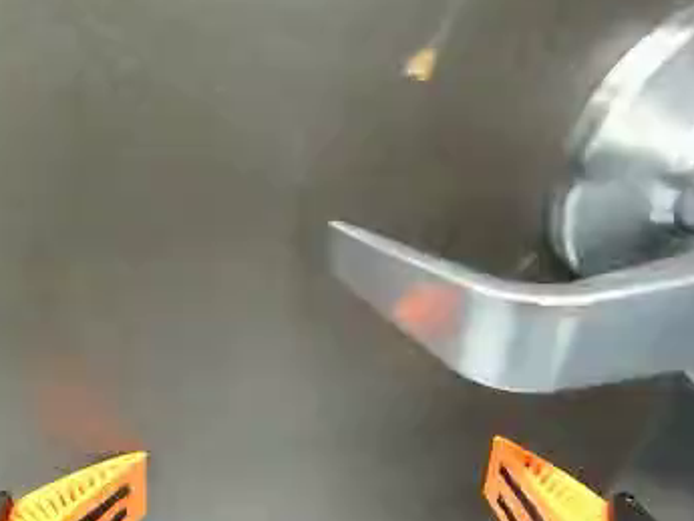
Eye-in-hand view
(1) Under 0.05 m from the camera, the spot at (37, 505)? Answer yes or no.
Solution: no
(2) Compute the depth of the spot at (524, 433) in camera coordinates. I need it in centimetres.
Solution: 21.7 cm
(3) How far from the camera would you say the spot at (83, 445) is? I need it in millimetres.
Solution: 142 mm
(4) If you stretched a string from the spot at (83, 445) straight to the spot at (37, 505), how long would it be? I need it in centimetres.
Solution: 2.5 cm
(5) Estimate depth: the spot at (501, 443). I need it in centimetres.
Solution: 17.7 cm
